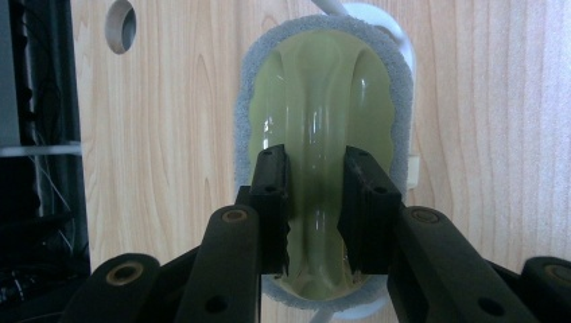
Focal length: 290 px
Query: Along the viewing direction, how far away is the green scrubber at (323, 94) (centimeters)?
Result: ~9.9 centimeters
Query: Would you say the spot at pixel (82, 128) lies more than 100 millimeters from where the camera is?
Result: yes
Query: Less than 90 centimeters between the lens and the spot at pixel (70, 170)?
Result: no
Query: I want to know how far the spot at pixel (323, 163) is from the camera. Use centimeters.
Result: ~9.8 centimeters
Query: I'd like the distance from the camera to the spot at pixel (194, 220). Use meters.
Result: ~0.248 meters
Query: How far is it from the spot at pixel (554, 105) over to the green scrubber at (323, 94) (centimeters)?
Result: ~11.2 centimeters
